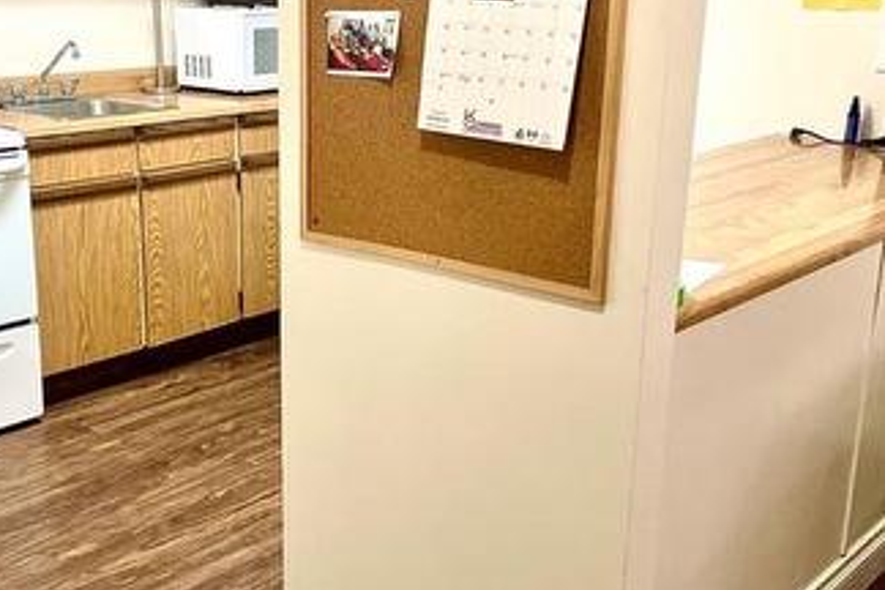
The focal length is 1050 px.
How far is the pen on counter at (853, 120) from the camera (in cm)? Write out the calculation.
Endpoints: (855, 95), (851, 145)
Physical size ≈ 13.0 cm
Size in pixels = √((855 - 851)² + (145 - 95)²) = 50 px
Depth = focal length × physical size / size in pixels = 1050 × 13.0 / 50 = 273.0 cm
